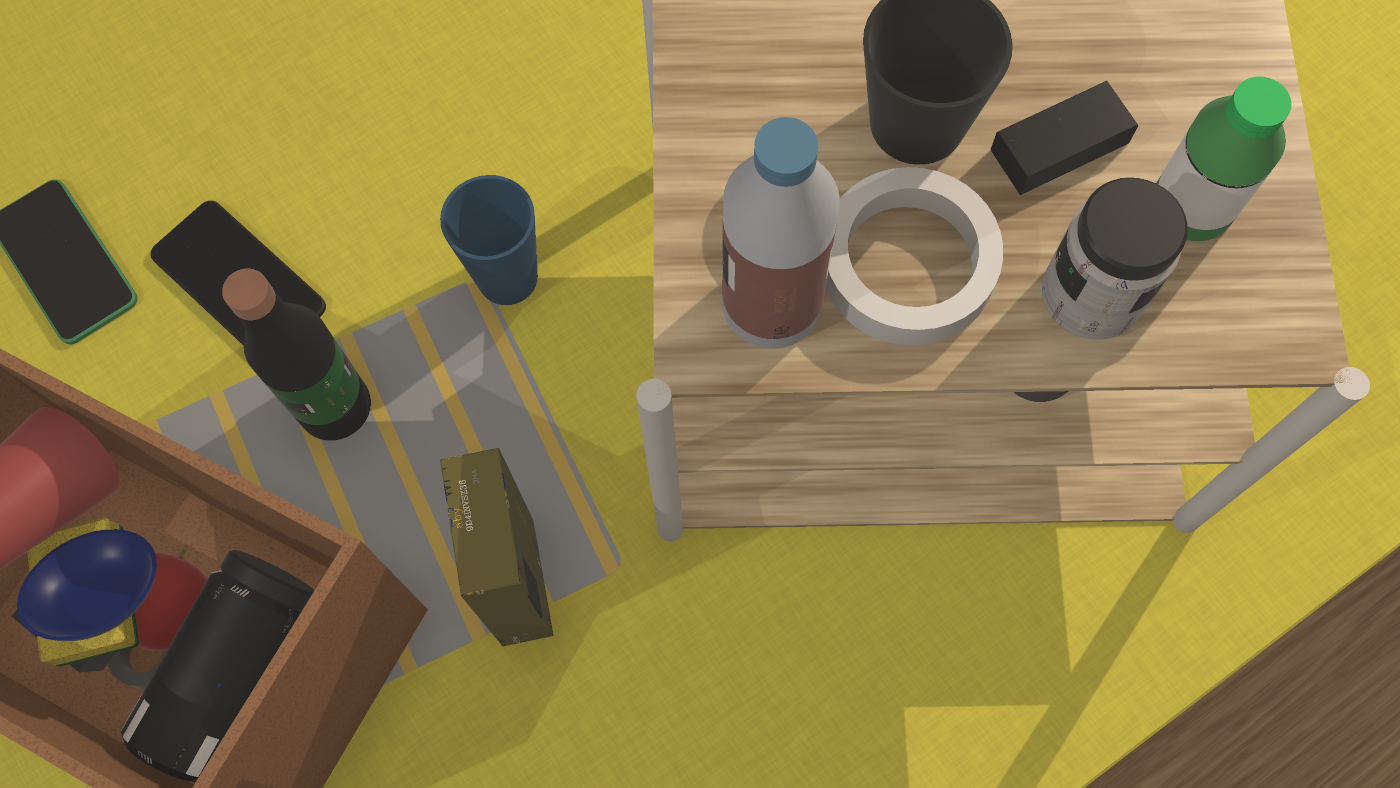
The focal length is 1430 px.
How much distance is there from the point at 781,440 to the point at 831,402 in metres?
0.044

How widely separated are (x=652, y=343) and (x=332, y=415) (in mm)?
261

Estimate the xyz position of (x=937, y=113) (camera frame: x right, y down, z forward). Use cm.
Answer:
(13.2, -15.6, 79.5)

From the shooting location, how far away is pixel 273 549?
111.3cm

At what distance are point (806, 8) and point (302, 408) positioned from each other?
47.5cm

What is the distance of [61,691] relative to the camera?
1.078m

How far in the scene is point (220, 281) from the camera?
118.5cm

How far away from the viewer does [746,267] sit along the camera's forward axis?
741mm

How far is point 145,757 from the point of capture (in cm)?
93.7

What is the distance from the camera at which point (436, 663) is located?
1085 millimetres

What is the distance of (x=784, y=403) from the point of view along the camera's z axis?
3.231 feet

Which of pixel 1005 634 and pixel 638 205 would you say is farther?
pixel 638 205

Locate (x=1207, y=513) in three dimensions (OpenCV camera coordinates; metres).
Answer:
(0.376, 0.088, 1.058)

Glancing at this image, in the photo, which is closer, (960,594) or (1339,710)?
(960,594)

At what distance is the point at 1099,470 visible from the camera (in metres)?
1.125

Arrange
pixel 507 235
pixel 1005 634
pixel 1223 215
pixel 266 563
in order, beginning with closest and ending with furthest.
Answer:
pixel 1223 215 < pixel 266 563 < pixel 1005 634 < pixel 507 235

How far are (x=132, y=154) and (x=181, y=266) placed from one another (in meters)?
0.125
